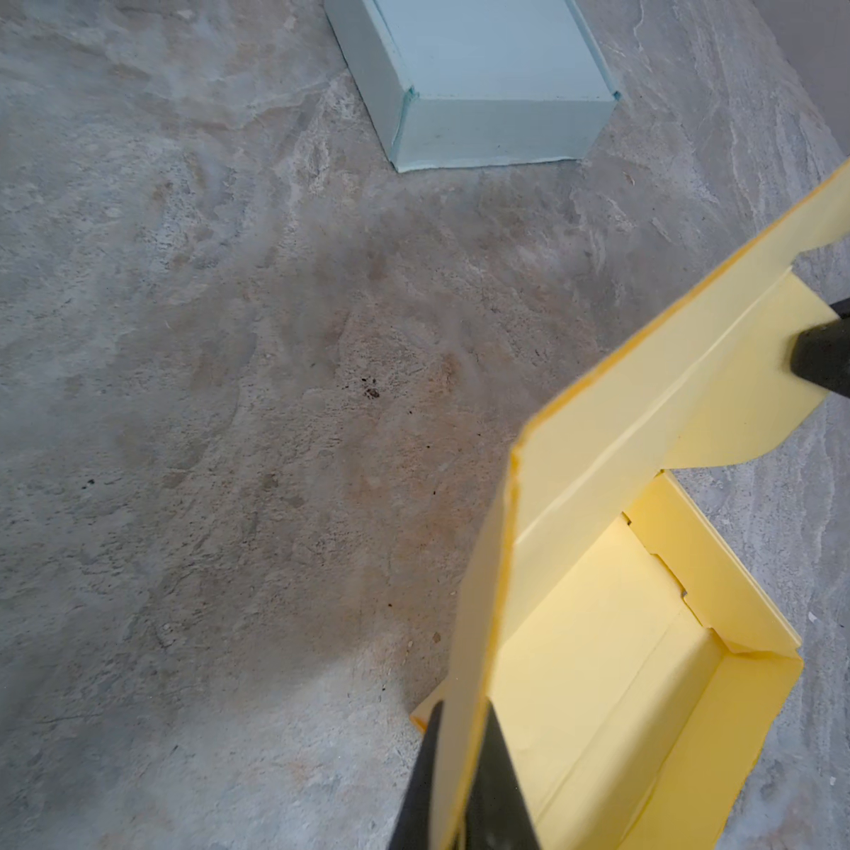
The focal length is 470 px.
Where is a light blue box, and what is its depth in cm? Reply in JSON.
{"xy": [486, 83], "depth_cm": 25.9}
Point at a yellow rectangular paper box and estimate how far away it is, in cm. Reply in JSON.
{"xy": [623, 642], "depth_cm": 23.7}
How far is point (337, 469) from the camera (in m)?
0.213
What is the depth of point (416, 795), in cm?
6.8
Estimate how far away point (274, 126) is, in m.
0.250
